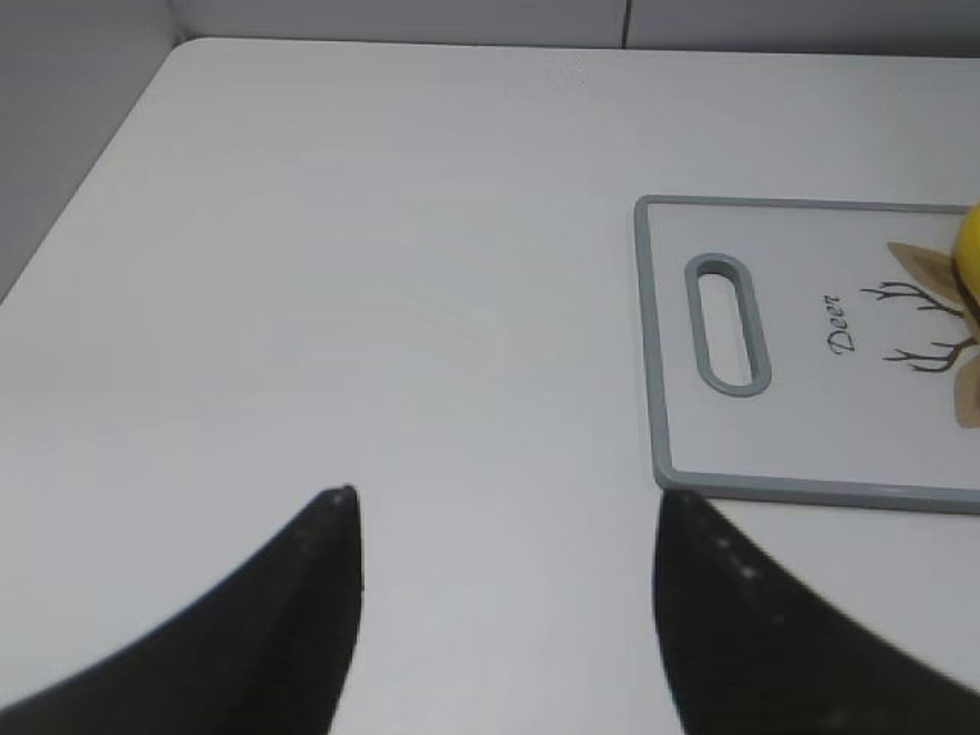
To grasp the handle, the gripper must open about 40 mm.
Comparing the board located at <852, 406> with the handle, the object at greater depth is the handle.
